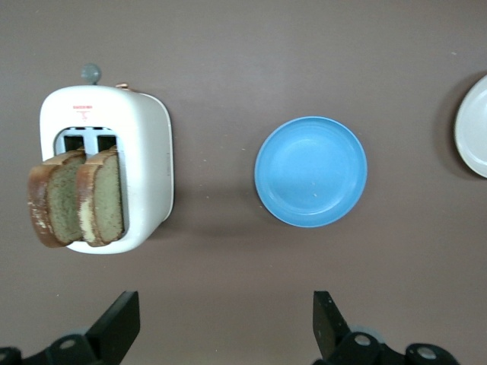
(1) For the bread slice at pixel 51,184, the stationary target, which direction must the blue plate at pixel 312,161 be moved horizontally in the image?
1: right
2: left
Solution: 2
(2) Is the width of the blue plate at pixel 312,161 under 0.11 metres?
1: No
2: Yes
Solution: 1
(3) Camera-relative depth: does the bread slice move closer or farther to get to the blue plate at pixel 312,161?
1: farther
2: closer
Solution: 1
